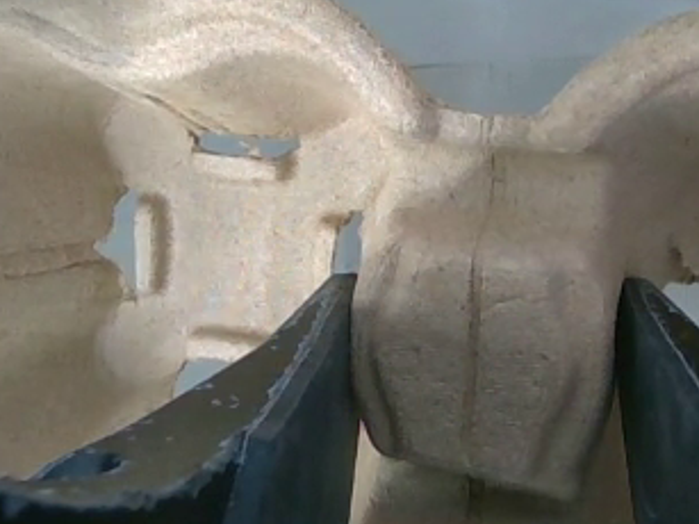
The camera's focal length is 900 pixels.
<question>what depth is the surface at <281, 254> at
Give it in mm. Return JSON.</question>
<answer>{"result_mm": 169}</answer>
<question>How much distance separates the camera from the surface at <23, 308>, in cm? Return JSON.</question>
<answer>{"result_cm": 16.8}</answer>
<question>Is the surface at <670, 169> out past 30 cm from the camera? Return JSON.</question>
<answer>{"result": false}</answer>
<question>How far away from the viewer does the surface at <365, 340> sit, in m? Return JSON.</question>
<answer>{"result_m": 0.127}</answer>
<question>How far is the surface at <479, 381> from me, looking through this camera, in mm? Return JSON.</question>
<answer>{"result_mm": 121}</answer>
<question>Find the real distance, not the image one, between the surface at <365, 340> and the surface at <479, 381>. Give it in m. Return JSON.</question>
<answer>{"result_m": 0.017}</answer>
